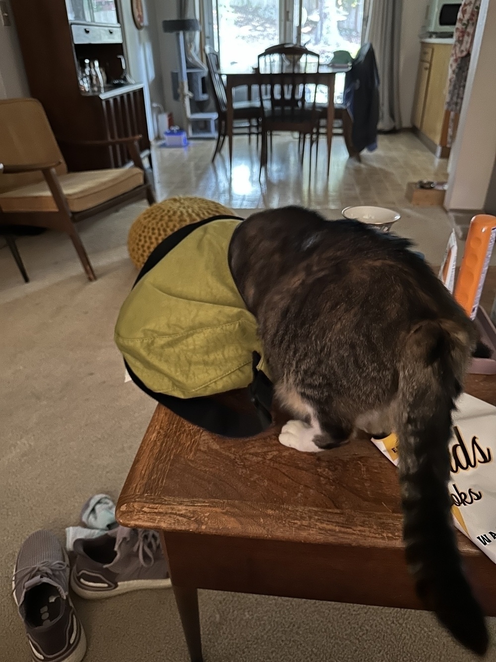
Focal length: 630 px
Let me check the distance from the gray sneaker at pixel (118, 563) to the white ceramic bowl at pixel (372, 216). Roughly is fine. Reply in plain English.
Answer: About 1.2 m, straight-line.
